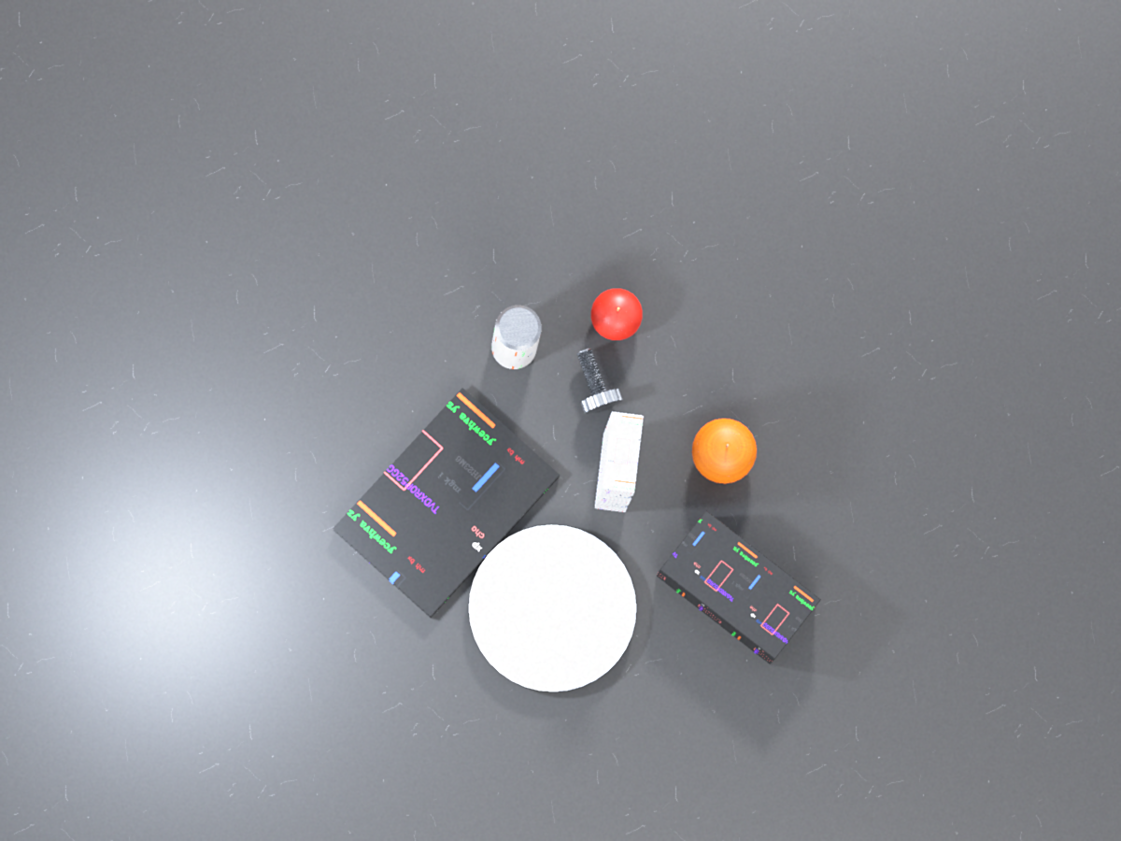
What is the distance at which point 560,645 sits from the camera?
4974 millimetres

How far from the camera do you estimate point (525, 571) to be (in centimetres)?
498.6

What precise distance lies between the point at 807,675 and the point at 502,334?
1.772ft

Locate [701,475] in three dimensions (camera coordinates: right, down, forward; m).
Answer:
(0.165, 0.064, 5.018)

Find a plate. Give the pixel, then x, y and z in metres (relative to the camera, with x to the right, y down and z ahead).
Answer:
(552, 607), at (-0.009, 0.219, 4.981)

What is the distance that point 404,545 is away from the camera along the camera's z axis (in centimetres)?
497.1

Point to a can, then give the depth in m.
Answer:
[516, 336], 4.898 m

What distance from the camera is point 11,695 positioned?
4.938 metres

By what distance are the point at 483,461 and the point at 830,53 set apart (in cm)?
64.9

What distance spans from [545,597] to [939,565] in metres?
0.466

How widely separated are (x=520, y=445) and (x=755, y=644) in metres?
0.362

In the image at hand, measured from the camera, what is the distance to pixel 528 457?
4995mm

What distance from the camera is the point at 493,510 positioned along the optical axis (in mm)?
4983

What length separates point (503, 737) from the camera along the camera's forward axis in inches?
195.18

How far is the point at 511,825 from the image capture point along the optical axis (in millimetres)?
4942

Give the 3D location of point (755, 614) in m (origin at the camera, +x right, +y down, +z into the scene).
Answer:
(0.225, 0.224, 4.932)
